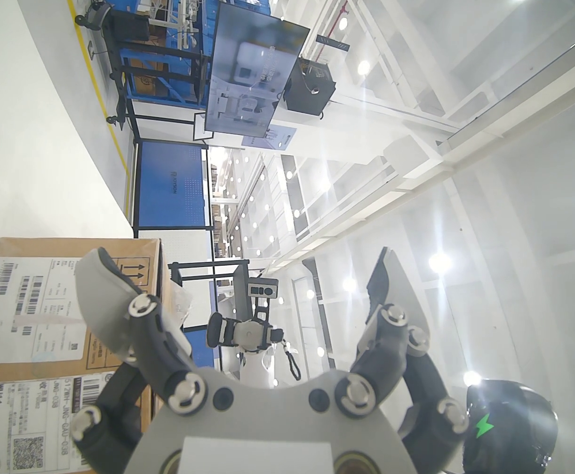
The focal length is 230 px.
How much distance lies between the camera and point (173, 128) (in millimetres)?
3227

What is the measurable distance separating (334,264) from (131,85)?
490.9cm

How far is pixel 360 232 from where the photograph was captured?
521.2 cm

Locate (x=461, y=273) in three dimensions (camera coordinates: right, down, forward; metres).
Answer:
(3.108, 0.649, 4.083)

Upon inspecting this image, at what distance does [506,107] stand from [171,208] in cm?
567.7

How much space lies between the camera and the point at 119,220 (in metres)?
0.620

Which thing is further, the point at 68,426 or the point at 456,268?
the point at 456,268

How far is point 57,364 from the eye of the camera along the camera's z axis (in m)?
0.159

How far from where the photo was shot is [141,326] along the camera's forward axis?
0.067m

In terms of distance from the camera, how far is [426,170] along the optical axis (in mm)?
4298

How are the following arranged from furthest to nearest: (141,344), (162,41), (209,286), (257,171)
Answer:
(257,171) → (209,286) → (162,41) → (141,344)

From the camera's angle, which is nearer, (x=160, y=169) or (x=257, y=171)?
(x=160, y=169)

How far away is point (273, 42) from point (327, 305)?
4941 mm

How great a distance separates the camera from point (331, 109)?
4.011 meters

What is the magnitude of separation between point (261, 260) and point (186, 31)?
4.731 metres

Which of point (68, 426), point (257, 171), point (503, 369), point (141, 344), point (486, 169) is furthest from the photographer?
point (257, 171)

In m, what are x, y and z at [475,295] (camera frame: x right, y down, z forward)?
(3.269, 1.017, 3.947)

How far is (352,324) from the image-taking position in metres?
4.928

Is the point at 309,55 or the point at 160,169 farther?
the point at 309,55

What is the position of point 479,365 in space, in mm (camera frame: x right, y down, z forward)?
(3323, 2211, 3796)

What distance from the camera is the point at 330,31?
13.979ft

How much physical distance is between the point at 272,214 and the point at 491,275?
15.094 ft

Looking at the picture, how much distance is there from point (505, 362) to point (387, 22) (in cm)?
624.0
